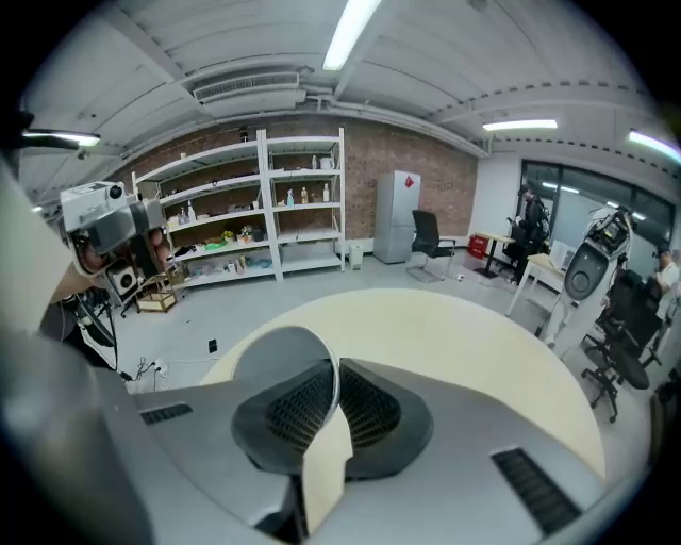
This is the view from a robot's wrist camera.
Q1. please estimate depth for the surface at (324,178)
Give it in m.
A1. 2.358 meters or so.

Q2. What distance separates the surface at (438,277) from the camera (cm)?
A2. It's about 239.7 centimeters away.

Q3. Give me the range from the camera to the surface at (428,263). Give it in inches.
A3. Estimated at 114.8 inches.

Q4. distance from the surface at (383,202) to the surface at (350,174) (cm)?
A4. Close to 77.0 centimeters.

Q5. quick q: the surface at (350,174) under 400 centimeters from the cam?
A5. Yep

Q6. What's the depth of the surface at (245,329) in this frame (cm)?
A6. Depth: 151.8 centimeters.

